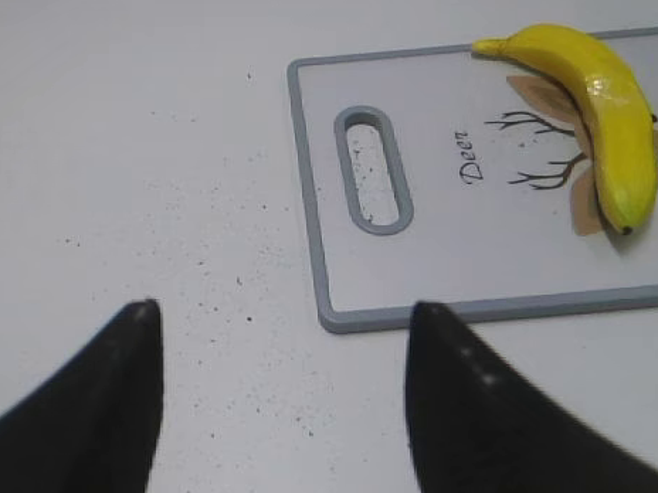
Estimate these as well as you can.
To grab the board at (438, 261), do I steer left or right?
Right.
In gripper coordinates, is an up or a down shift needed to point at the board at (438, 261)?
Down.
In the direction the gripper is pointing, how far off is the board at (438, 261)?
Around 26.8 cm.
